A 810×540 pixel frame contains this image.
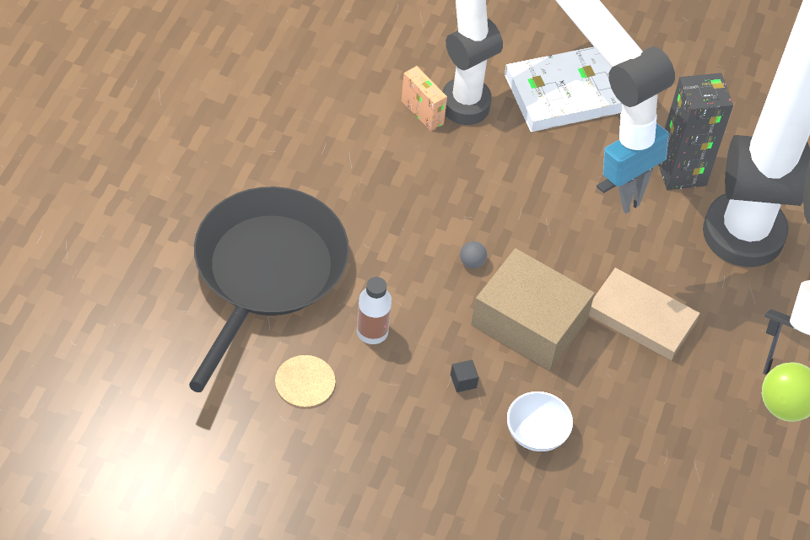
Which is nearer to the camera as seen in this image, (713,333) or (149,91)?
(713,333)

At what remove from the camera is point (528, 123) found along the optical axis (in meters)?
2.983

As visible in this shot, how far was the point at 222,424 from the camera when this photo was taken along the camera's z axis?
2.616m

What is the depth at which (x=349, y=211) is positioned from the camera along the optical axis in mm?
2856

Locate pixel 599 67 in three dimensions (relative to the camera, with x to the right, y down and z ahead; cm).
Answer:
(33.2, -34.6, 303.3)

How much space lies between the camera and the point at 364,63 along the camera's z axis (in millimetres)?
3040

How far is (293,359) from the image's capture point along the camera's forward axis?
2.684m

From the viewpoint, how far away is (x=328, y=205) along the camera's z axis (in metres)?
2.861

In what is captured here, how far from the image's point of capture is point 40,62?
117.92 inches

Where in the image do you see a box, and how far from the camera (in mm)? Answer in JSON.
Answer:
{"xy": [643, 313], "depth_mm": 2747}

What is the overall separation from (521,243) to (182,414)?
616 millimetres

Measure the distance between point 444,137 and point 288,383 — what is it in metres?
0.545

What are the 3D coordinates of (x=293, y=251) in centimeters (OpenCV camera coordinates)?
(-17.6, -3.0, 279.9)

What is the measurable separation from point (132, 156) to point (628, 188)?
0.820 meters

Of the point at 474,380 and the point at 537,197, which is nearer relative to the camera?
the point at 474,380

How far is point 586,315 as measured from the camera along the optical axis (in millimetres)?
2739

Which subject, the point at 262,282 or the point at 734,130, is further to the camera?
the point at 734,130

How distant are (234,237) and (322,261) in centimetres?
14.6
